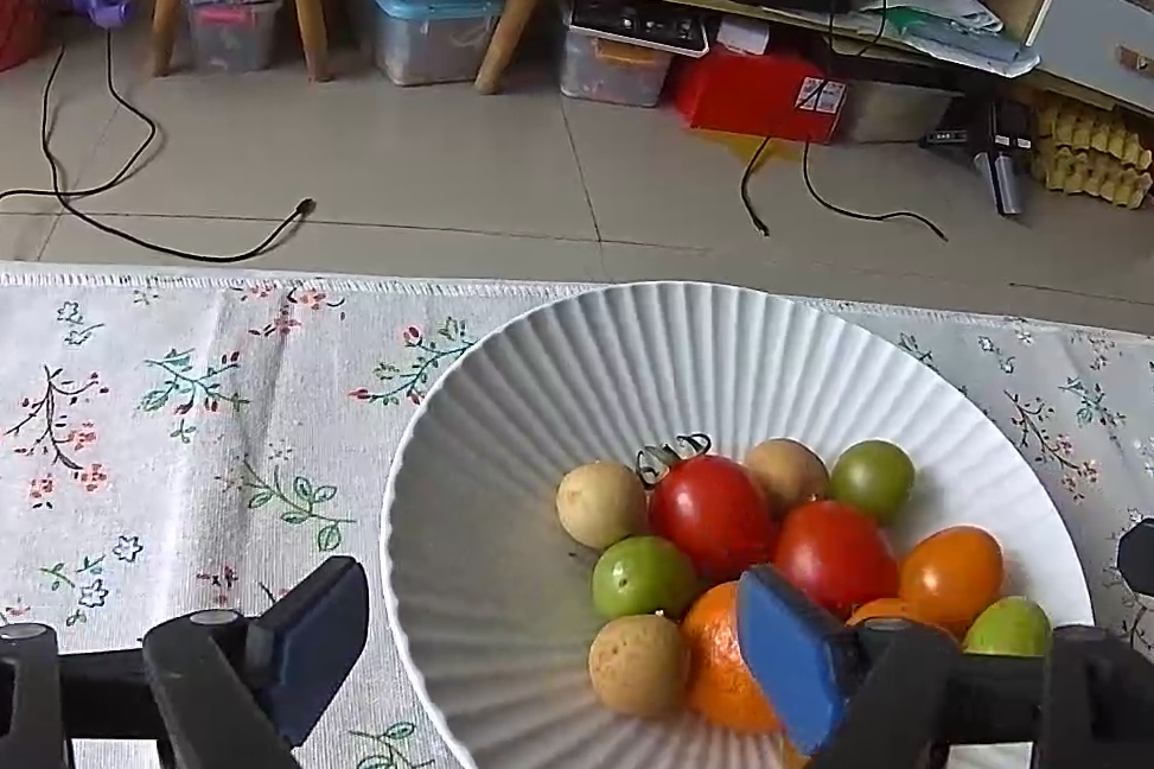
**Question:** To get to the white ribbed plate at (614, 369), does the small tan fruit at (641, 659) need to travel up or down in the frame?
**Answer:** Up

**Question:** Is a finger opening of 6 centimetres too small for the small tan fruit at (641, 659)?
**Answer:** No

